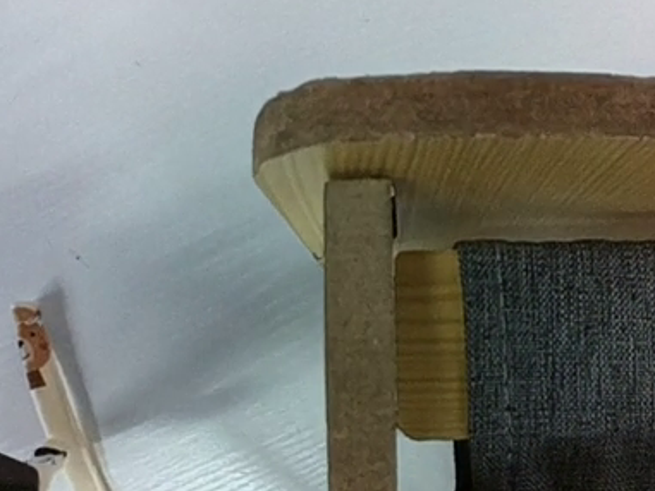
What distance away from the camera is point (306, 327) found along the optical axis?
18.0 cm

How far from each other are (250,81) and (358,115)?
13.6 cm

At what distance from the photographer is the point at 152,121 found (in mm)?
202

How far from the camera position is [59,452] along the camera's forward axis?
0.176 meters

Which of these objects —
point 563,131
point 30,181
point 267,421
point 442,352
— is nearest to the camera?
point 563,131

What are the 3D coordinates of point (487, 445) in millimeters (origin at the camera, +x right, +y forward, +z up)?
(27, 93, -34)

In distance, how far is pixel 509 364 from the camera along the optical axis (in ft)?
0.308

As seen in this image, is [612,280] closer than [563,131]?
No

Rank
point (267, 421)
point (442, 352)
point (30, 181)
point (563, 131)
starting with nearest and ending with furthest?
point (563, 131) → point (442, 352) → point (267, 421) → point (30, 181)

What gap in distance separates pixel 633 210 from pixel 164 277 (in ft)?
0.475

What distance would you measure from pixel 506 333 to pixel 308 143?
0.047 metres

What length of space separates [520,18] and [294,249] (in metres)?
0.114

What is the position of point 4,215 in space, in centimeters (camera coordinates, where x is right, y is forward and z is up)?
(-12.3, 20.3, 1.4)

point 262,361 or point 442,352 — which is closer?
point 442,352

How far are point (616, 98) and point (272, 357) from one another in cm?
13.4

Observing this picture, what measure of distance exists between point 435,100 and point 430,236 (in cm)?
3.6

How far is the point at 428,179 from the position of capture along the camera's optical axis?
0.274ft

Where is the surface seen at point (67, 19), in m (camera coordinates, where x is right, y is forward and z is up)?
(-0.107, 0.218, 0.095)

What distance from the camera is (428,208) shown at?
9.3 centimetres

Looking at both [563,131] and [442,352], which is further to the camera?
[442,352]

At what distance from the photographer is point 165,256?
191 mm

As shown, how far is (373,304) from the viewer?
3.06 inches

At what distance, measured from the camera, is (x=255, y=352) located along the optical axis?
0.593ft
